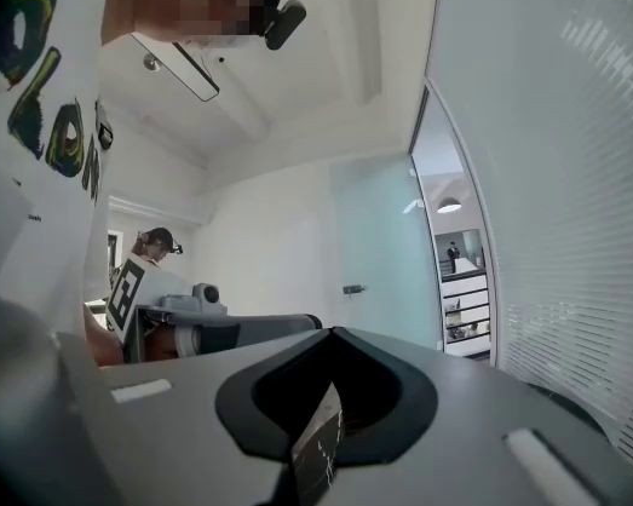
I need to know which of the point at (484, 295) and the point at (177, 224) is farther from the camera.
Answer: the point at (177, 224)
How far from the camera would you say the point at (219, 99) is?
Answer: about 5.2 ft
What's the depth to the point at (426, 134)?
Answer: about 4.3 ft
